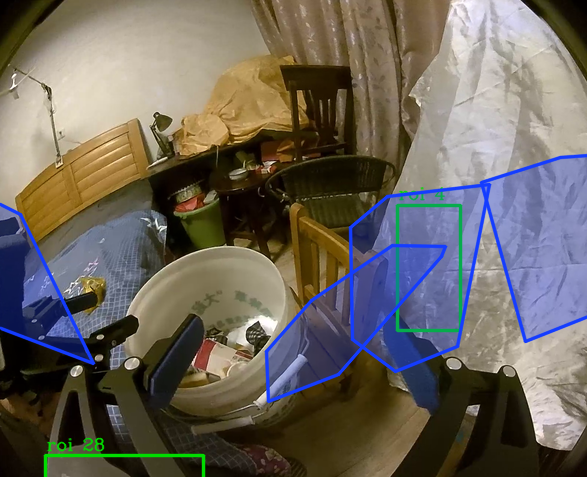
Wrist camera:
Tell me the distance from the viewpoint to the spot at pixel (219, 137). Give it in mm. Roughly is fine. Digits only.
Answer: 1284
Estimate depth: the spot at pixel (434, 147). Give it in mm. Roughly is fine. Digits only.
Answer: 245
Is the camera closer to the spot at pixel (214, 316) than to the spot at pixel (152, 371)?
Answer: no
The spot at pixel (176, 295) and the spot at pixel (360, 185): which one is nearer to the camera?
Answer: spot at pixel (176, 295)
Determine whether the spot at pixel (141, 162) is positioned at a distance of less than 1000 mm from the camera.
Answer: no
